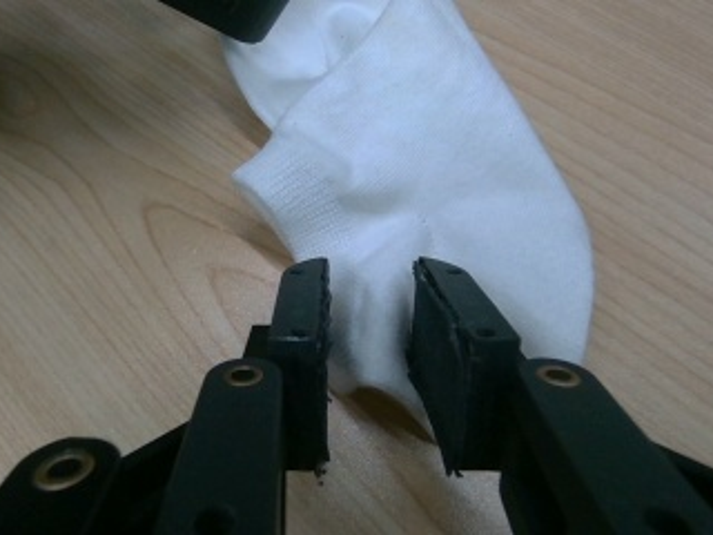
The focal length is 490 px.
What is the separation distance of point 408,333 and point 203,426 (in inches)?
1.84

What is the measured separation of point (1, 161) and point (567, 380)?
0.154 metres

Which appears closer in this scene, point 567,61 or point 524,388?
point 524,388

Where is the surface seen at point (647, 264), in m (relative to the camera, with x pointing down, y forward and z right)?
(-0.001, 0.130, 0.075)

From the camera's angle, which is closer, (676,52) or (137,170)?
(137,170)

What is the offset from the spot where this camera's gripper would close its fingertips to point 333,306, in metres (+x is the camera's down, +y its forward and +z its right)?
(0.001, -0.017, -0.007)

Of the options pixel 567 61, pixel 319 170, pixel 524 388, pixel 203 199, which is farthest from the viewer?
pixel 567 61

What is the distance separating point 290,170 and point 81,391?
0.230ft

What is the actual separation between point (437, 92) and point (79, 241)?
0.099 meters

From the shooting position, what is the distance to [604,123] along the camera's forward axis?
0.490 feet

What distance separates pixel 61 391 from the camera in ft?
0.353

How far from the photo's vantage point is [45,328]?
0.372 ft

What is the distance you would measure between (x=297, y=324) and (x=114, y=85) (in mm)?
119

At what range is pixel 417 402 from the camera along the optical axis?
95 mm

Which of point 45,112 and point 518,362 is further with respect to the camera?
point 45,112

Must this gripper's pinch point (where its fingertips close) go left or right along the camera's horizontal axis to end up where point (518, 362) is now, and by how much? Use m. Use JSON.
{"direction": "right", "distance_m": 0.021}

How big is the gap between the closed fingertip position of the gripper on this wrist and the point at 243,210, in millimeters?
43

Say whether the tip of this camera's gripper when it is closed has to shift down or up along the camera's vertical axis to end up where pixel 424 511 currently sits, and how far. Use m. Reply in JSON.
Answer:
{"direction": "down", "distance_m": 0.044}

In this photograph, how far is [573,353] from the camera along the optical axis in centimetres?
9.0

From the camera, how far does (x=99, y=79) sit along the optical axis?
0.149 metres

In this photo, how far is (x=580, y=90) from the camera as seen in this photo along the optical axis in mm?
155

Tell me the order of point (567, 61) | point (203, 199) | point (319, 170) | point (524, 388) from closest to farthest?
point (524, 388) < point (319, 170) < point (203, 199) < point (567, 61)

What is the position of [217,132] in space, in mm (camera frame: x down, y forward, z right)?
(-40, 141, -41)

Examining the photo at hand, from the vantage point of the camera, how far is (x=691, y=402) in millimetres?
115

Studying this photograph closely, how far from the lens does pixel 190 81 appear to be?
0.150 m

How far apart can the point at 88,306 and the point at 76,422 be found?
0.028 metres

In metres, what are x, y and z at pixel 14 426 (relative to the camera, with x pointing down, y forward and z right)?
(0.036, 0.103, -0.077)
